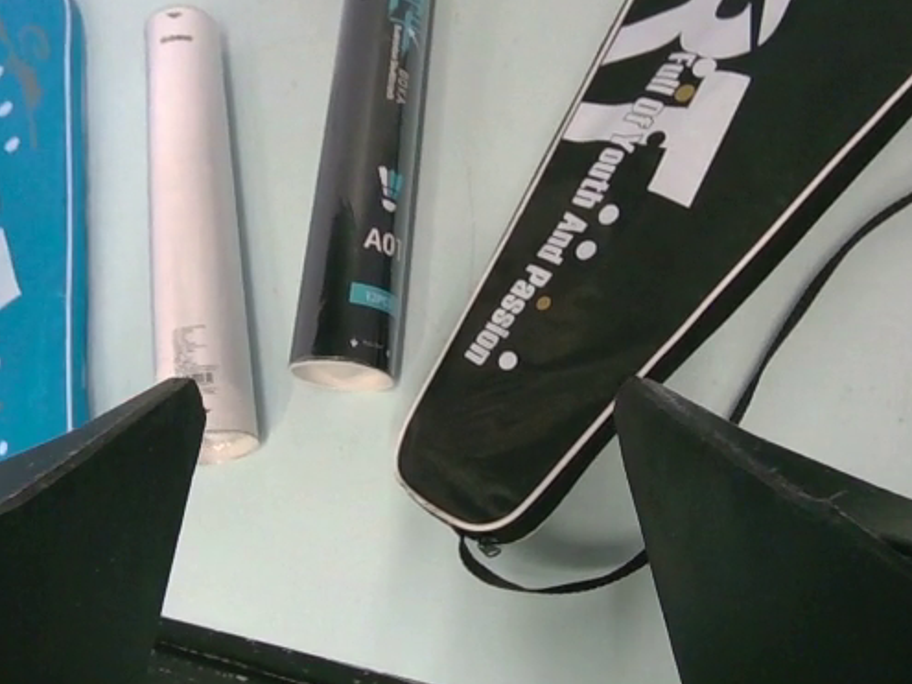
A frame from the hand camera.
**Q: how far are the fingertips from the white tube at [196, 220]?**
16.7 inches

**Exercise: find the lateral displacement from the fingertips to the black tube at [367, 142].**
left 0.9 inches

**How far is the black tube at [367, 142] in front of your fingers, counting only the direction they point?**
12.2 inches

